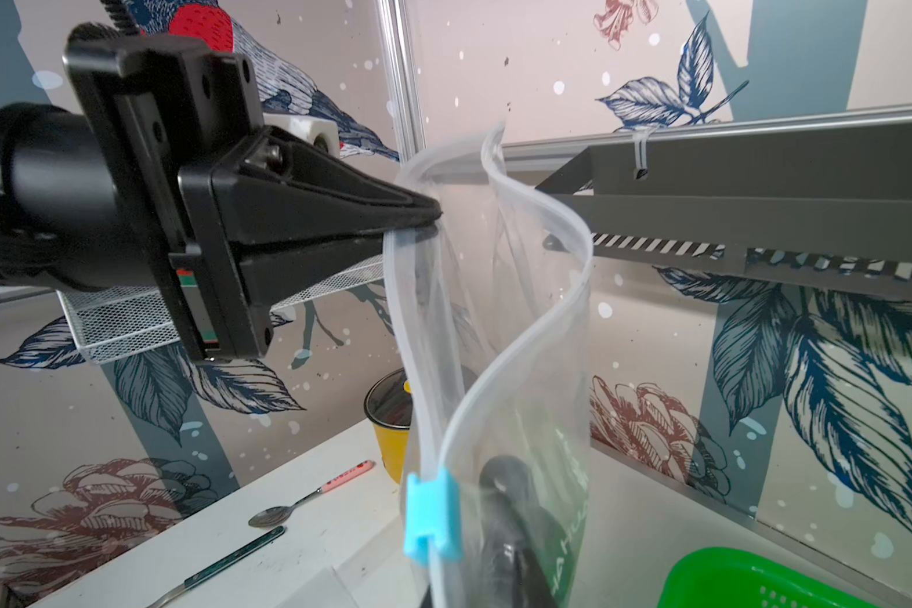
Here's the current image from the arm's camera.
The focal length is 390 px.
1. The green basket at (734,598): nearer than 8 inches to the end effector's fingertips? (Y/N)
N
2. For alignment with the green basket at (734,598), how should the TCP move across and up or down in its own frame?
8.7 inches right; 10.2 inches down
